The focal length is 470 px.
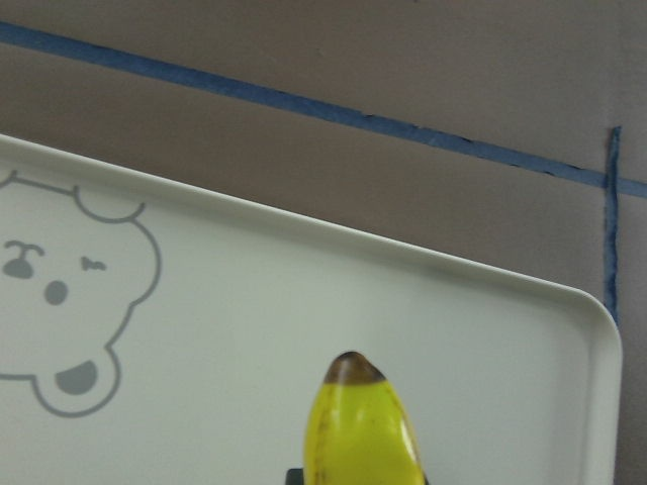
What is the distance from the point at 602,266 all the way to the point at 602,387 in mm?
68

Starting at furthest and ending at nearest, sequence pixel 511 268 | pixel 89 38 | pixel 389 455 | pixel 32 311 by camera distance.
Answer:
pixel 511 268
pixel 89 38
pixel 32 311
pixel 389 455

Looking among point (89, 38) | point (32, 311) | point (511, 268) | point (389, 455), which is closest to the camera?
point (389, 455)

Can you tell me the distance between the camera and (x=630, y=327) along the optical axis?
266 mm

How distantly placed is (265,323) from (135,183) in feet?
0.286

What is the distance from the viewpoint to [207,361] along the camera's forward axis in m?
0.212

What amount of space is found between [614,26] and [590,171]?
10.2 centimetres

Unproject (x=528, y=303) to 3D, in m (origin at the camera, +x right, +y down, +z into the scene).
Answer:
(0.110, 0.032, 0.254)

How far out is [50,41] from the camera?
0.219 meters

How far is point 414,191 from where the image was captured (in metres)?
0.251

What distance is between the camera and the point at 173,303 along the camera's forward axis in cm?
21.2

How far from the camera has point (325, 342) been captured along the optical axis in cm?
22.6

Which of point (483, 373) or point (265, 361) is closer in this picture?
point (265, 361)

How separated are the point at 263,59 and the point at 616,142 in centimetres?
21.7

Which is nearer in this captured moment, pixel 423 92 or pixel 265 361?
pixel 265 361

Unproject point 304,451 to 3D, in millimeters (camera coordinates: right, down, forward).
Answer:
(-6, 61, 138)

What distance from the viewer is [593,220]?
274 mm

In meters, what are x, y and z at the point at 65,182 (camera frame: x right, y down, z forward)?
(-0.115, -0.028, 0.209)

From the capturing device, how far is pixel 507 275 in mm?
246

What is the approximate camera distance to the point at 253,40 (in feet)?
0.795

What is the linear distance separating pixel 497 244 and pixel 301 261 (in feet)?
0.361

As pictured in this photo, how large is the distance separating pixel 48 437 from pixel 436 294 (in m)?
0.187
